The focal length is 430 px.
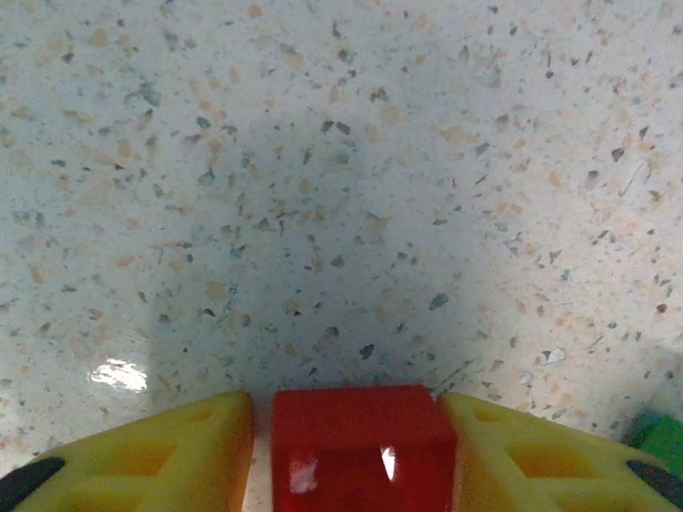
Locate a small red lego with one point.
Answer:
(364,452)

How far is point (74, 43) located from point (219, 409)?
7.0 cm

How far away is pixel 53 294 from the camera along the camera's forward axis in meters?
0.08

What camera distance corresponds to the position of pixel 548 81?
0.286 ft

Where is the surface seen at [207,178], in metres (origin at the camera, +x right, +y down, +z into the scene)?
(-0.026, -0.015, 0.082)

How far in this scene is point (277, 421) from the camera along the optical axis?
0.08 meters

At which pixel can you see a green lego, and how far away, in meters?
(664, 441), 0.099 meters

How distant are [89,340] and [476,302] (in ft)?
0.26

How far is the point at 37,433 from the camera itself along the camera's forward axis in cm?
8.7

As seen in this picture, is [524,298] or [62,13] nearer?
[62,13]

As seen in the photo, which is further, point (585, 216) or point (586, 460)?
point (585, 216)

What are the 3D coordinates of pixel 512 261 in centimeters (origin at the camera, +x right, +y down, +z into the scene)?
(3.7, 0.1, 9.3)

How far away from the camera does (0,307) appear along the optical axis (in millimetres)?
82

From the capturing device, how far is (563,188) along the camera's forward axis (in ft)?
0.30

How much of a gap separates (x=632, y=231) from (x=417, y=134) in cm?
5.4

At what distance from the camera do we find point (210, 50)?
0.08 metres

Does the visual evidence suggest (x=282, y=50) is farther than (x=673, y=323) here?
No

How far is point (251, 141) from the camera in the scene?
3.23 inches

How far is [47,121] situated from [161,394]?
0.187ft
